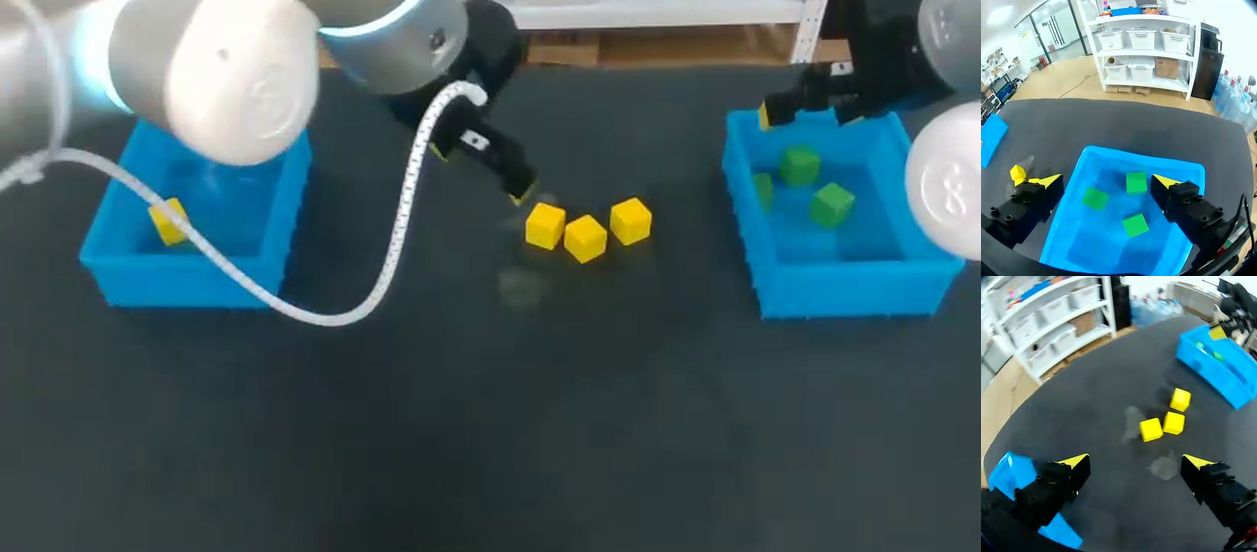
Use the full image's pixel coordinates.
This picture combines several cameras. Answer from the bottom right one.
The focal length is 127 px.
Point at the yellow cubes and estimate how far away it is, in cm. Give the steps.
Pixel: (1151, 430)
Edges: (1141, 432), (1161, 426)
Size in pixels = √((1161 - 1141)² + (432 - 426)²) = 21 px
Actual size ≈ 3.4 cm
Depth = focal length × actual size / size in pixels = 127 × 3.4 / 21 = 20.6 cm
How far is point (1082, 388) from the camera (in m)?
0.277
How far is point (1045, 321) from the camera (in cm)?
79.1
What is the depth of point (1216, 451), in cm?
21.4
